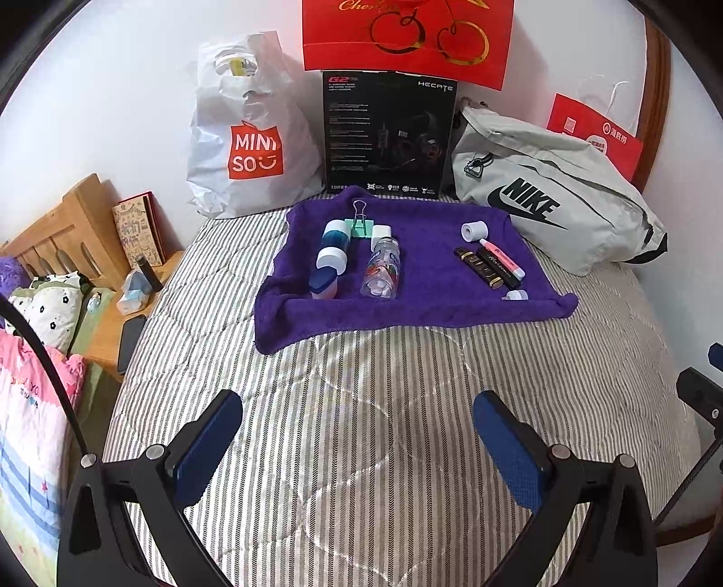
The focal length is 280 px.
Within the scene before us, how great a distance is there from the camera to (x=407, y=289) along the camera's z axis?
32.8 centimetres

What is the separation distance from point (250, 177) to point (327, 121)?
0.500 ft

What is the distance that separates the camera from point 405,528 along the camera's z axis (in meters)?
0.173

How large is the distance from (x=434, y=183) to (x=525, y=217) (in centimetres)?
17.4

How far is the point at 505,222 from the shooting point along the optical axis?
0.382 m

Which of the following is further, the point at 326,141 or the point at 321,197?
the point at 321,197

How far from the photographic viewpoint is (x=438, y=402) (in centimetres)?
24.4

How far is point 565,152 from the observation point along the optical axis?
0.989 feet

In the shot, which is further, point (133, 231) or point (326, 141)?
point (133, 231)

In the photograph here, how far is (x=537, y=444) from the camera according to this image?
67 millimetres

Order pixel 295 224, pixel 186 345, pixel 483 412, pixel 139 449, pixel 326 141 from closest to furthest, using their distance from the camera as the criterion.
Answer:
pixel 483 412 < pixel 139 449 < pixel 186 345 < pixel 295 224 < pixel 326 141

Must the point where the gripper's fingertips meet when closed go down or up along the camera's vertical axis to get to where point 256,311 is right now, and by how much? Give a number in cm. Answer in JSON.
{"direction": "up", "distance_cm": 3.6}

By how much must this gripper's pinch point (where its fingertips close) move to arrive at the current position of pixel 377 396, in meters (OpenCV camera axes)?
(0.019, 0.043, 0.120)

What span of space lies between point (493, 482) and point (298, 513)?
17.0 centimetres

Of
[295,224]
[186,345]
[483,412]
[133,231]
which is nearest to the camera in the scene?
[483,412]

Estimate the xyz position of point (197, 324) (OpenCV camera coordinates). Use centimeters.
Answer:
(-19.7, 1.5, 30.0)

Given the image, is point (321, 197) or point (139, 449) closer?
point (139, 449)

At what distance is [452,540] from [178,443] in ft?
0.727

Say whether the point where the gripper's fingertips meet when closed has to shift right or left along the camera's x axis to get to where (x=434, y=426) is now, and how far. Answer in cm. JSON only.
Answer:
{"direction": "right", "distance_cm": 7.0}

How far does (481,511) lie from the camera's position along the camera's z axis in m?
0.176

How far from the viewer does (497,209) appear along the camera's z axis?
394mm

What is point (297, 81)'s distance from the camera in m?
0.309

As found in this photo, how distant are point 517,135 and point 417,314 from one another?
1.124 ft

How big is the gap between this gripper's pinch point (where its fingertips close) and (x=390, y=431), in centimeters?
12.3

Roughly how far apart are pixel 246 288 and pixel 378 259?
0.560 feet

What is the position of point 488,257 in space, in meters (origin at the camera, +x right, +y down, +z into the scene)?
(0.182, -0.077, 0.351)

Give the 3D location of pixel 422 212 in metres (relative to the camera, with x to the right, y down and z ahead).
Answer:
(0.101, -0.156, 0.405)
